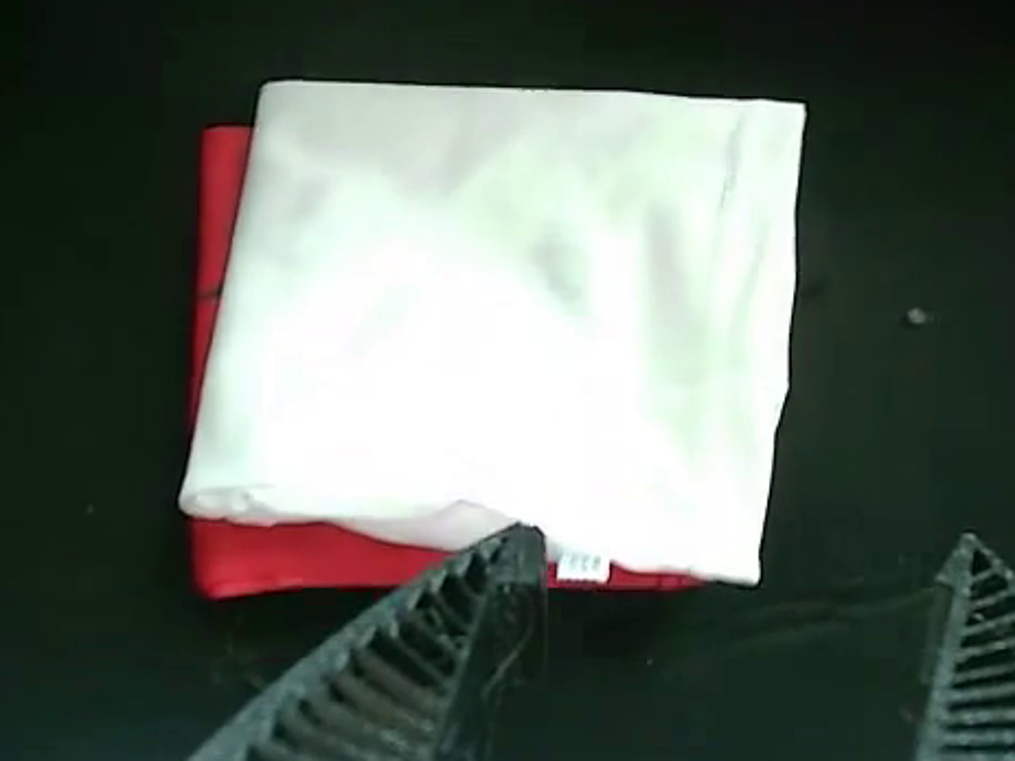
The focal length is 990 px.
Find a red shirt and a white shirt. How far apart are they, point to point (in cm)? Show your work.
Red shirt: pixel (244, 555), depth ≈ 28.0 cm
White shirt: pixel (496, 327), depth ≈ 30.0 cm
Gap in the image plane ≈ 9.5 cm
Depth gap = 30.0 - 28.0 = 2.0 cm
Distance = √(gap in the image plane² + depth gap²) = √(9.5² + 2.0²) = 9.7 cm
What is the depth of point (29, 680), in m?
0.294
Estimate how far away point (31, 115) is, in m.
0.332
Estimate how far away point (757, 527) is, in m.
0.297
